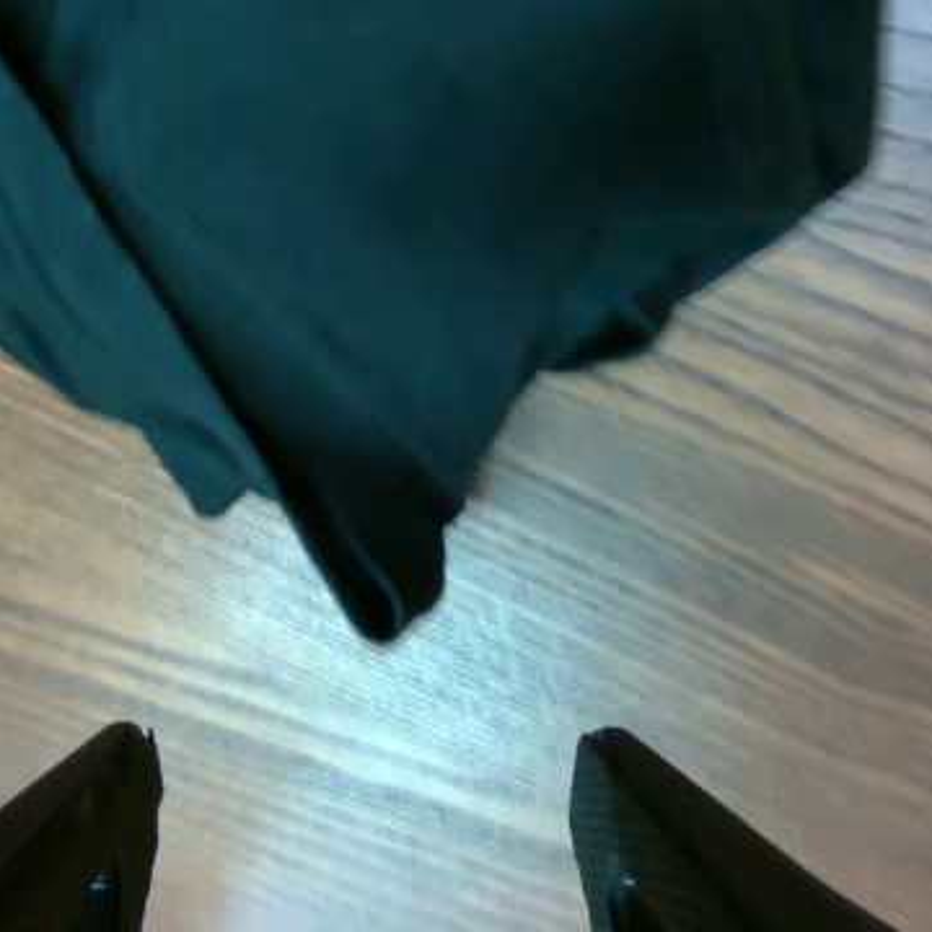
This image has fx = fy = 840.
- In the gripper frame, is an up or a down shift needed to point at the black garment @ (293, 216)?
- In the tool frame, the vertical direction toward the black garment @ (293, 216) is up.
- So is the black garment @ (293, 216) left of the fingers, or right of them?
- Horizontally, the black garment @ (293, 216) is offset from the gripper to the left.
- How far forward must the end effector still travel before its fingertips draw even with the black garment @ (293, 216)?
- Moving straight along its axis, the tool tip reaches the level of the black garment @ (293, 216) after 0.131 m.
